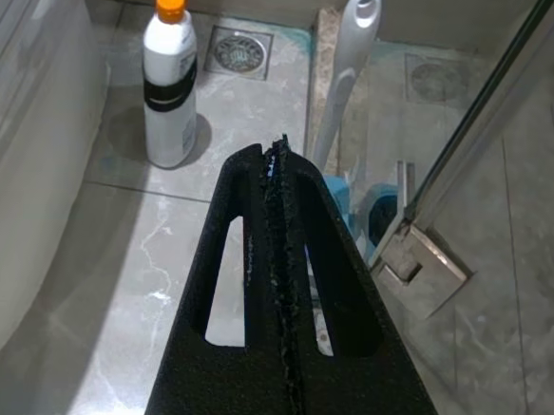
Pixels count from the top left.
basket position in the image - not in the image
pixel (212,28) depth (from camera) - 97cm
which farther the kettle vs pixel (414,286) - not in frame
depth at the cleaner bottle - 69cm
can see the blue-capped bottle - no
